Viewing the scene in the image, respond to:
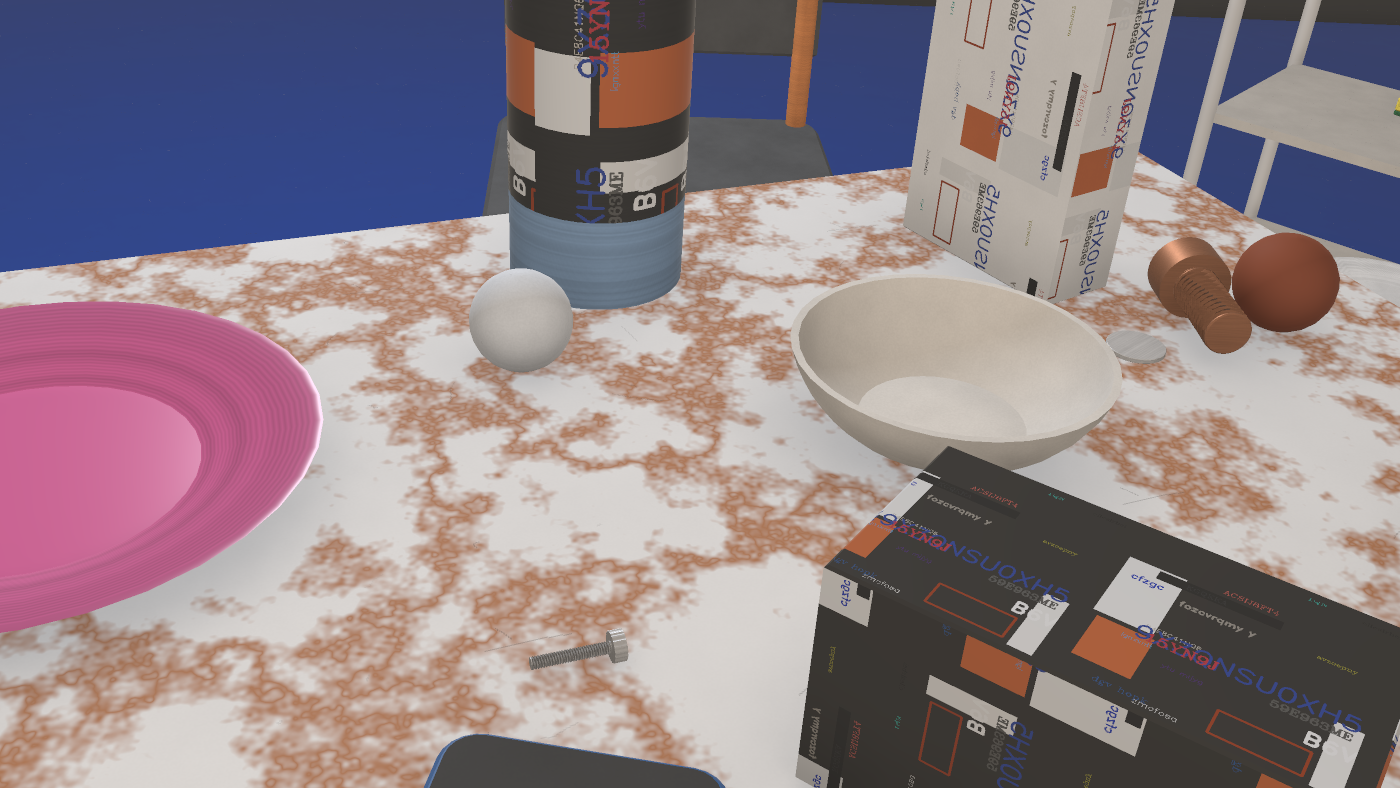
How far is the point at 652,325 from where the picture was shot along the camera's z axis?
22.48 inches

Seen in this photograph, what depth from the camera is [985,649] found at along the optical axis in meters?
0.309

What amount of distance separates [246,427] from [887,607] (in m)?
0.254

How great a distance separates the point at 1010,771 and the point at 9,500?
12.74 inches

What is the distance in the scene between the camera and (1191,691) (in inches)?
11.73

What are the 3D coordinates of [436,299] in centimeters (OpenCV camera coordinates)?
(-11.1, -4.0, 57.9)

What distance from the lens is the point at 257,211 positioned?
2628mm

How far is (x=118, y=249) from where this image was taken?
2464mm

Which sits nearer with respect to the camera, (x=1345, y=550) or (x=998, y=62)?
(x=1345, y=550)

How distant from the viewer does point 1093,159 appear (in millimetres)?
574

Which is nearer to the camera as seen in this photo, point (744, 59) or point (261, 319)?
point (261, 319)

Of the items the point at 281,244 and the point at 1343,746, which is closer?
the point at 1343,746

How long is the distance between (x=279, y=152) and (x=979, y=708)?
109.70 inches

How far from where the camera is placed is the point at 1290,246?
575mm

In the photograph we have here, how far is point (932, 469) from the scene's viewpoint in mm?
364

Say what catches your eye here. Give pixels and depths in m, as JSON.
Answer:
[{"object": "ball", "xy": [521, 320], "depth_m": 0.508}]

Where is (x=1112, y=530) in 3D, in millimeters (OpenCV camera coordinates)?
(104, 34, 346)

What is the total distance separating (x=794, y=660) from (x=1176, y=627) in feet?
0.407
